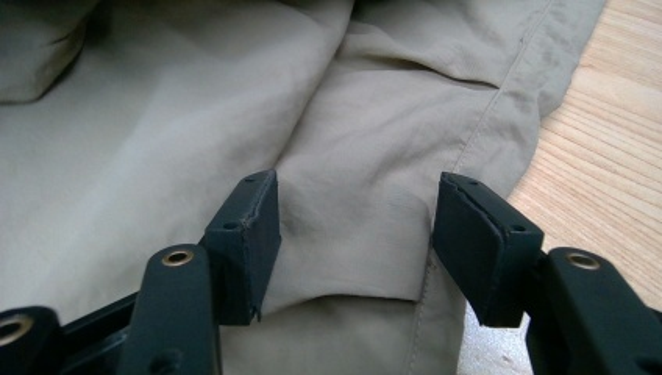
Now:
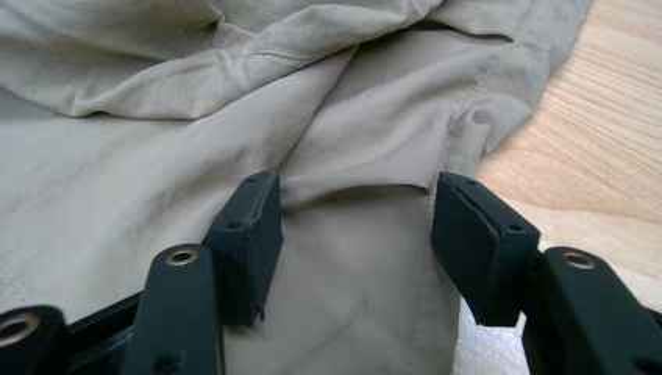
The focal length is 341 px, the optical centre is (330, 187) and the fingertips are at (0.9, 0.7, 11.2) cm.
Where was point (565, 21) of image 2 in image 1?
[556, 64]
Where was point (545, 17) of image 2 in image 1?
[534, 61]
